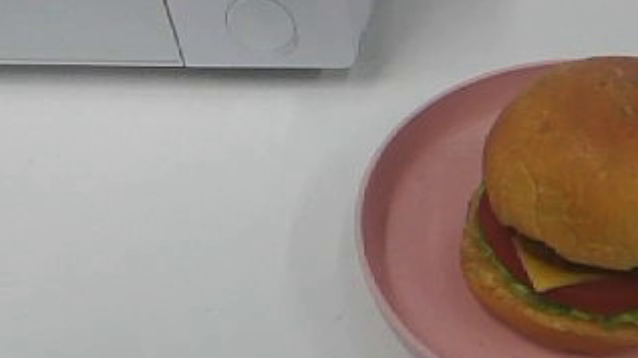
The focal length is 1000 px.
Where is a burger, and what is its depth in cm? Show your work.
Position in the image: (604, 224)
Opposite edges: (586, 352), (635, 56)
Span in the image = √((635 - 586)² + (352 - 56)²) = 300 px
True span ≈ 12.0 cm
Distance = focal length · true span / span in the image = 1000 · 12.0 / 300 = 40.0 cm
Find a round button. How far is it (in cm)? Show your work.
Position in the image: (260, 23)
Opposite edges: (226, 24), (294, 24)
Span in the image = 294 - 226 = 68 px
True span ≈ 3.5 cm
Distance = focal length · true span / span in the image = 1000 · 3.5 / 68 = 51.5 cm
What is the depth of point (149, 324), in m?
0.444
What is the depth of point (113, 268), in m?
0.467
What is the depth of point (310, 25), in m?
0.513
